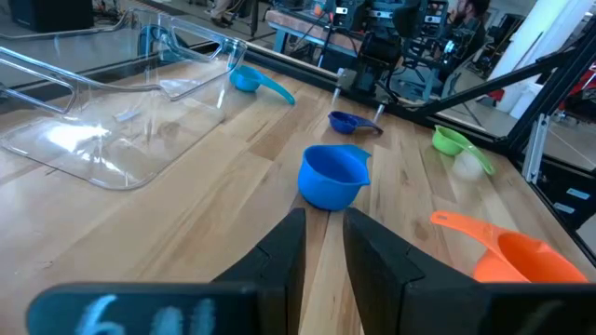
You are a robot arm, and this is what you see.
Compute the x-y correction (end-effector frame, no approach) needed to point the gripper at the orange plastic measuring cup. Answer in a sentence.
That's 22.6cm to the right and 13.7cm down.
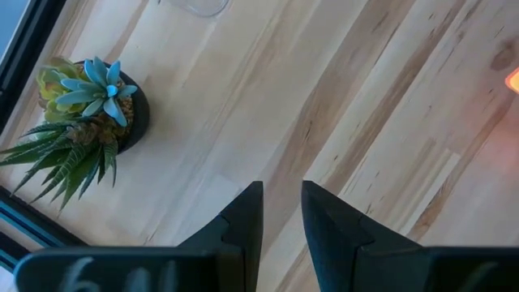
Compute the x-y correction (end-effector frame, no approach) needed to point the gripper at the plant at (x=98, y=92). Answer in a sentence.
That's 15.8cm to the left and 2.3cm up.
